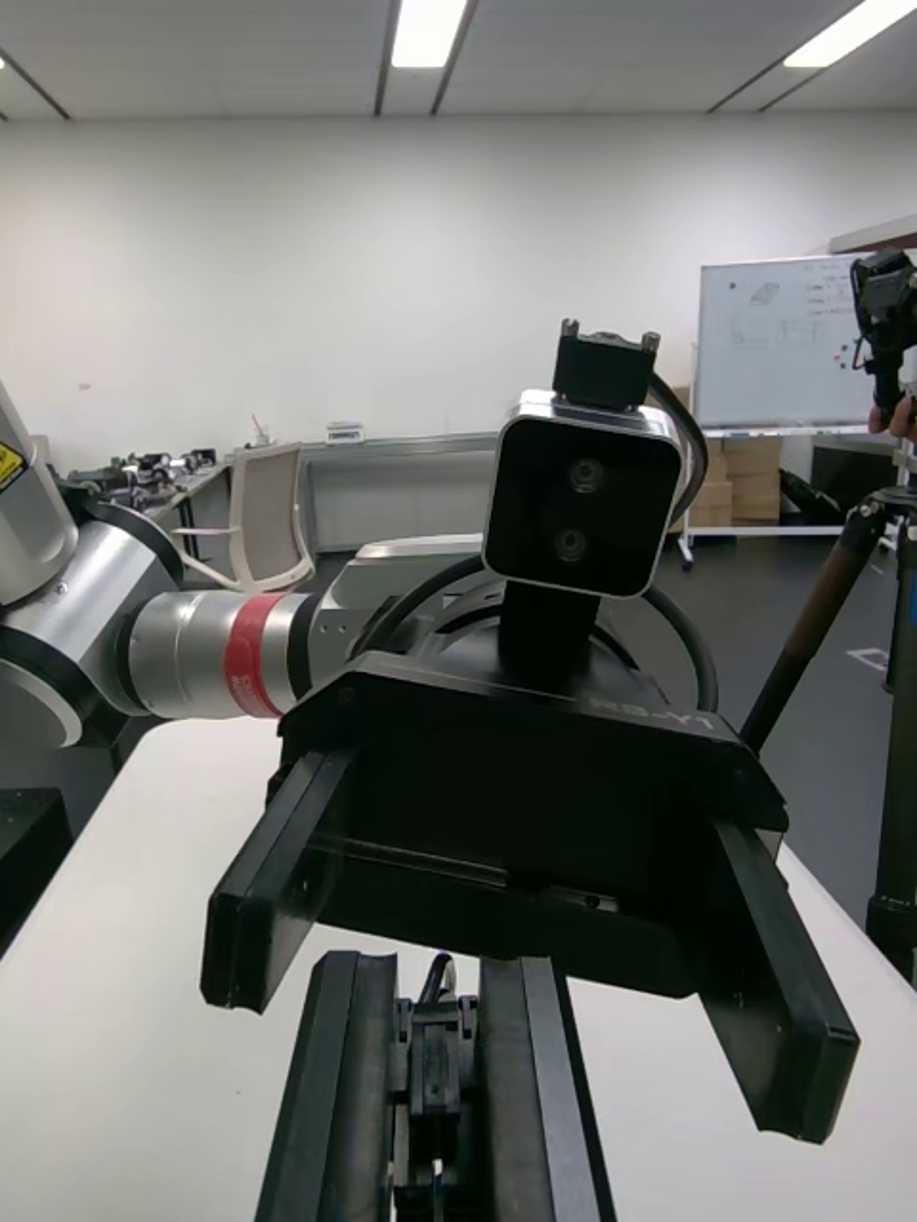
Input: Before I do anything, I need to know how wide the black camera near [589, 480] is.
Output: 42 mm
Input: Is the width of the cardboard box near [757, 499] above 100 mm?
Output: yep
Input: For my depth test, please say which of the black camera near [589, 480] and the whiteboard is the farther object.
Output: the whiteboard
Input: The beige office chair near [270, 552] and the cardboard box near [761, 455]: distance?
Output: 3482 mm
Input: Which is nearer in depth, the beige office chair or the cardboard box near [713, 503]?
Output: the beige office chair
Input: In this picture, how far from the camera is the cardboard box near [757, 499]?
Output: 5079 mm
